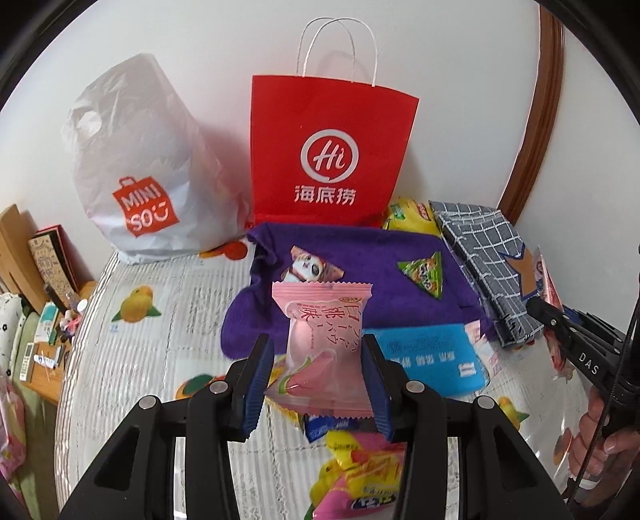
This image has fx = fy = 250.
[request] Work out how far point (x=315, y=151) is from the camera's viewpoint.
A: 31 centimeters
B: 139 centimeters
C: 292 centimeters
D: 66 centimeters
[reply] A: 31 centimeters
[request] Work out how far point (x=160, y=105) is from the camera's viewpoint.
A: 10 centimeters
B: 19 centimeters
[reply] B: 19 centimeters
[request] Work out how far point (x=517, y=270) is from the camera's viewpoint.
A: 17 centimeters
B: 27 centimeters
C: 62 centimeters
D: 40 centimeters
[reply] D: 40 centimeters
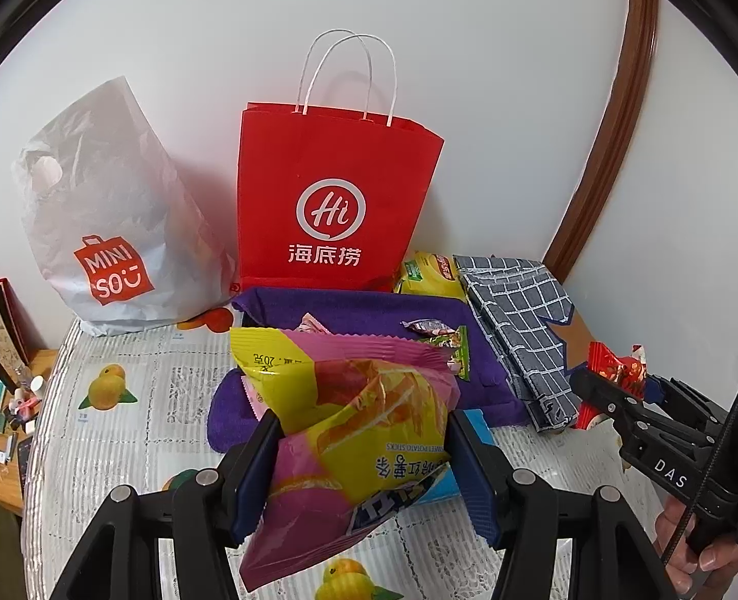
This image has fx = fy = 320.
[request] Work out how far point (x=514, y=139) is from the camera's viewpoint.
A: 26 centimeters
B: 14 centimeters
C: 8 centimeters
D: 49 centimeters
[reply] D: 49 centimeters
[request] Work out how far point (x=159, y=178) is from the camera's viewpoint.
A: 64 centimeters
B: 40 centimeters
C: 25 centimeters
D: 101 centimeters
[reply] C: 25 centimeters
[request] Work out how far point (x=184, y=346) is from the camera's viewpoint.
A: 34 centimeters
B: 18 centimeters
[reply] A: 34 centimeters
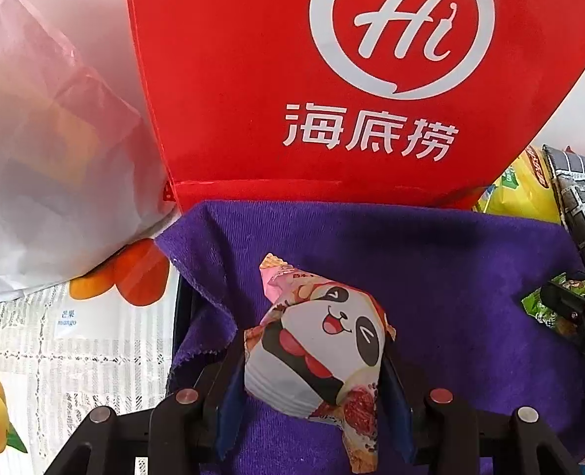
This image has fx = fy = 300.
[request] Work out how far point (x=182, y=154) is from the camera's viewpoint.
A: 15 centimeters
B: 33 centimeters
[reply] A: 15 centimeters
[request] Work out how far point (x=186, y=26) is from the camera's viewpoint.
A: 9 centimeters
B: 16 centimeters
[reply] A: 9 centimeters
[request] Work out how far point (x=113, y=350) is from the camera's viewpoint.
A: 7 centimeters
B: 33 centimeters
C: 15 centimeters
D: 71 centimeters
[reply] C: 15 centimeters
